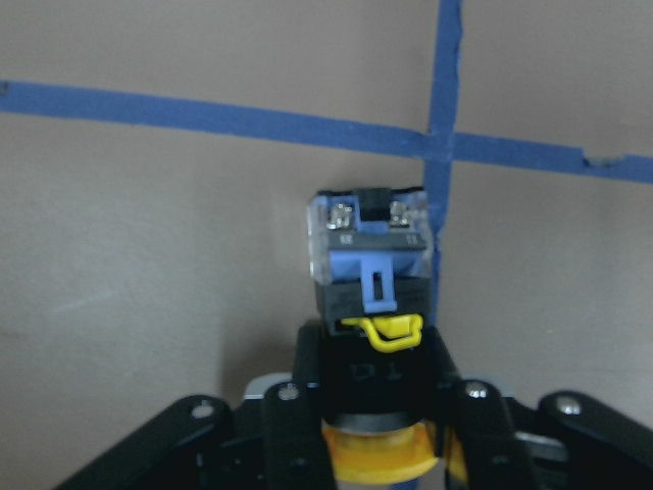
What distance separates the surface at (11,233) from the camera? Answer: 14.4 cm
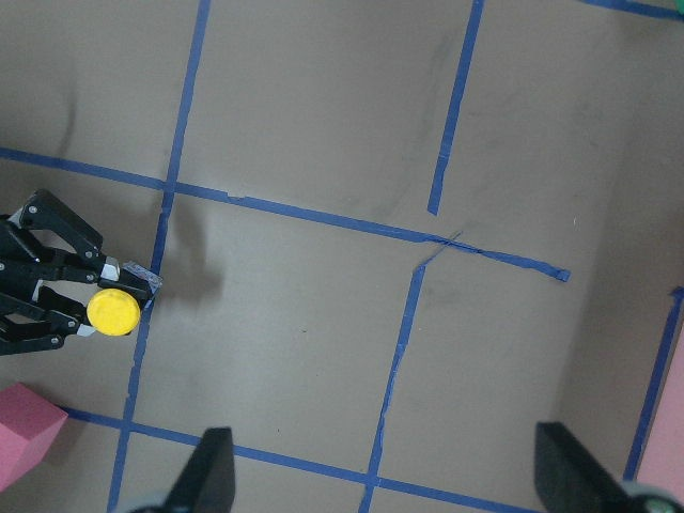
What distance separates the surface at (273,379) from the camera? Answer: 47.2 cm
